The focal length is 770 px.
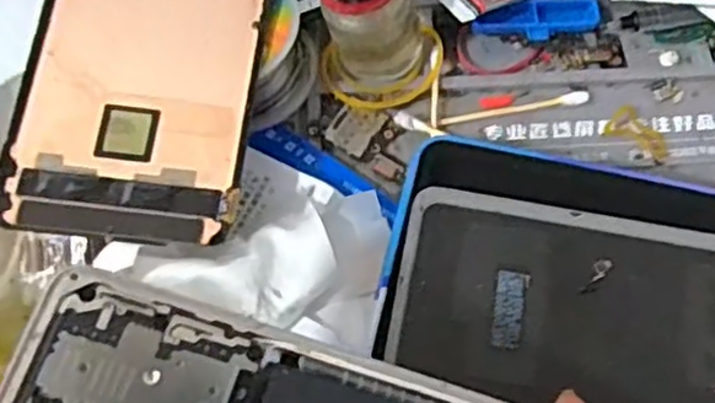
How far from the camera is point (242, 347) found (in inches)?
7.16

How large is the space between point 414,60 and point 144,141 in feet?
0.34

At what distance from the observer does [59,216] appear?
25.0 cm

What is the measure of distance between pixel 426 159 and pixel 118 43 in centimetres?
11.1

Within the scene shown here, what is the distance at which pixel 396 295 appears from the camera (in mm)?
244

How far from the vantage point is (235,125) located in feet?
0.86

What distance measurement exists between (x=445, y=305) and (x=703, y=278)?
0.09 meters

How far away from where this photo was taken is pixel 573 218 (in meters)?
0.25

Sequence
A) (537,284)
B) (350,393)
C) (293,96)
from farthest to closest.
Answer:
(293,96) > (537,284) > (350,393)

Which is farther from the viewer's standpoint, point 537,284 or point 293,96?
point 293,96

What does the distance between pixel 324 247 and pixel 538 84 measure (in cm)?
11.0

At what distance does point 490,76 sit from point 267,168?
95 millimetres

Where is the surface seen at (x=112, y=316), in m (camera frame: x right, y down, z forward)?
(-0.053, 0.025, 0.176)

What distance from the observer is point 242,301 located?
0.808ft

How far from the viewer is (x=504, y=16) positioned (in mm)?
301

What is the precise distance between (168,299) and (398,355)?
8.1 centimetres

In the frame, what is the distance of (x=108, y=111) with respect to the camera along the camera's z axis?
26.3cm

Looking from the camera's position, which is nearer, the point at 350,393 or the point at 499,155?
the point at 350,393

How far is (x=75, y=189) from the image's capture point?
0.830ft

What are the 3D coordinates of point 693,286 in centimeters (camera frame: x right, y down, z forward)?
(11.0, 2.8, 24.2)

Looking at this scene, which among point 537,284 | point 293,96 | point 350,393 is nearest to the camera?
point 350,393

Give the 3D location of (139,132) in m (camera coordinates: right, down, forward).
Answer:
(-0.070, -0.023, 0.261)
